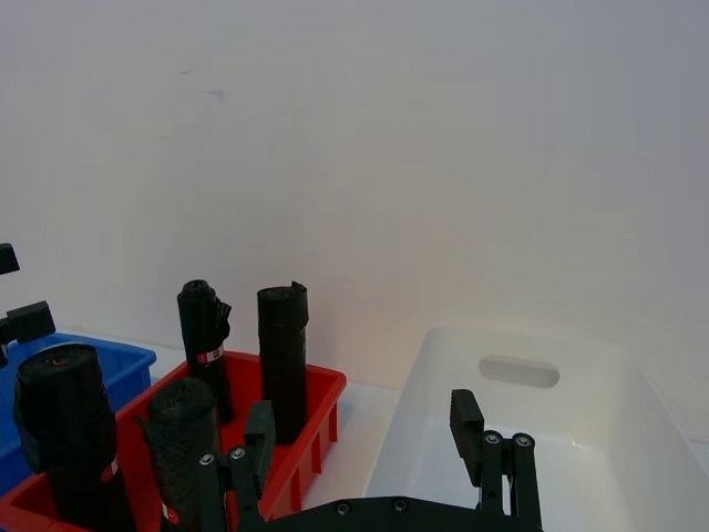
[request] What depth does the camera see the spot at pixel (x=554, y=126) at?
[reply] That's 39.7 cm.
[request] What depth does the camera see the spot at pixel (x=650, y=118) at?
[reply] That's 37.2 cm.
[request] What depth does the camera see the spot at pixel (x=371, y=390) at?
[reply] That's 54.1 cm.
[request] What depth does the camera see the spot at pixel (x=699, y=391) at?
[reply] That's 43.2 cm.
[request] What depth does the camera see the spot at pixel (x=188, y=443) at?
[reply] That's 23.6 cm.
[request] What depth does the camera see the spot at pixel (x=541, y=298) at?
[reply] That's 45.2 cm.
